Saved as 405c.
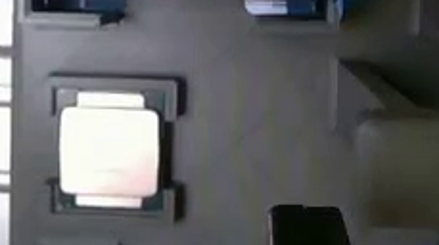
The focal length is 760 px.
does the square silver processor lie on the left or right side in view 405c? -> Left.
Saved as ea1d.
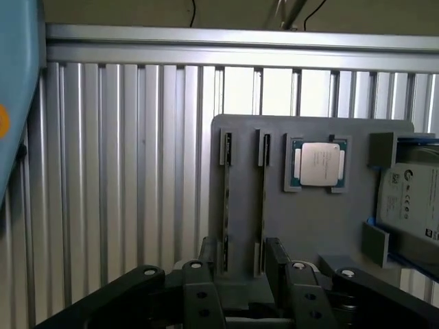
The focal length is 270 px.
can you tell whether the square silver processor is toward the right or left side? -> Right.
